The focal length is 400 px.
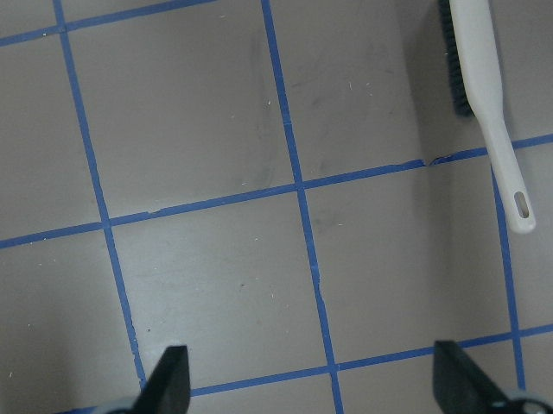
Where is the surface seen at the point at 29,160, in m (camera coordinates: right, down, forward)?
(-0.302, -0.058, 0.487)

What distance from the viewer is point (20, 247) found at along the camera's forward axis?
50.0 centimetres

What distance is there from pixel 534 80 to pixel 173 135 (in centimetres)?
43.7

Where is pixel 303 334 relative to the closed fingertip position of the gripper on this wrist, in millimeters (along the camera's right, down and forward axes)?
(21, 102, 350)

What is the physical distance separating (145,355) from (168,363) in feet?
1.41

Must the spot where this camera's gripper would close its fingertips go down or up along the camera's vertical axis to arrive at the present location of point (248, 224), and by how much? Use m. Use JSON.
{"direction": "up", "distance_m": 0.038}

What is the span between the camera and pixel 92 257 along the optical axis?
19.71 inches

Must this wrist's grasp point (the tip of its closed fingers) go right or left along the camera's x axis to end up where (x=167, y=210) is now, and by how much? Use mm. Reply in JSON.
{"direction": "left", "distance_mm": 148}

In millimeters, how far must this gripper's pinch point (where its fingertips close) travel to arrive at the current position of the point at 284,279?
344

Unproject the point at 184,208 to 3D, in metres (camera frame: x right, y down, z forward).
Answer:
(-0.115, 0.000, 0.494)

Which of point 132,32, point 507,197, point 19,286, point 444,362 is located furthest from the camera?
point 19,286

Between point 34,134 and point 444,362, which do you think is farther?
point 34,134

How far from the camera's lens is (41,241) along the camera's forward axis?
499 millimetres

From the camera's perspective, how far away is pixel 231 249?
1.637 ft

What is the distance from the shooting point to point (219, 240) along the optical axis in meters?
0.50

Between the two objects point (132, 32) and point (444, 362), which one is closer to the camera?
point (444, 362)

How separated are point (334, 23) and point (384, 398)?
471mm

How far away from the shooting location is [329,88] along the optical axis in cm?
47.7

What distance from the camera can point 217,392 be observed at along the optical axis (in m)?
0.52

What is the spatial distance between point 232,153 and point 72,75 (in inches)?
8.30

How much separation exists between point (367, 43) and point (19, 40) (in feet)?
1.35

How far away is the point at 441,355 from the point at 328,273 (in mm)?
364

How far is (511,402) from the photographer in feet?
0.36

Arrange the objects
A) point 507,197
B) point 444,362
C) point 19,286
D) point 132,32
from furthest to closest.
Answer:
point 19,286 > point 132,32 > point 507,197 > point 444,362

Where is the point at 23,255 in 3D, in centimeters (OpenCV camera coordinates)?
(-31.8, 5.9, 50.1)

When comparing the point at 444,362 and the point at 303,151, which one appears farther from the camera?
the point at 303,151

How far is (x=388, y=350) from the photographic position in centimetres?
51.2
